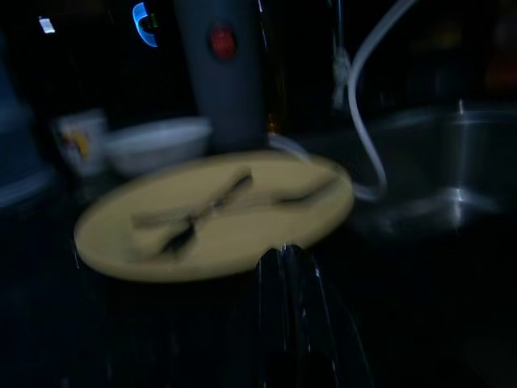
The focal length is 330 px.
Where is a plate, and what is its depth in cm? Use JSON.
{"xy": [217, 214], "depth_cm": 25.8}
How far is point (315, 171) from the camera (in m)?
0.29
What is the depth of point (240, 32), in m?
0.48
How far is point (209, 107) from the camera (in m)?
0.52
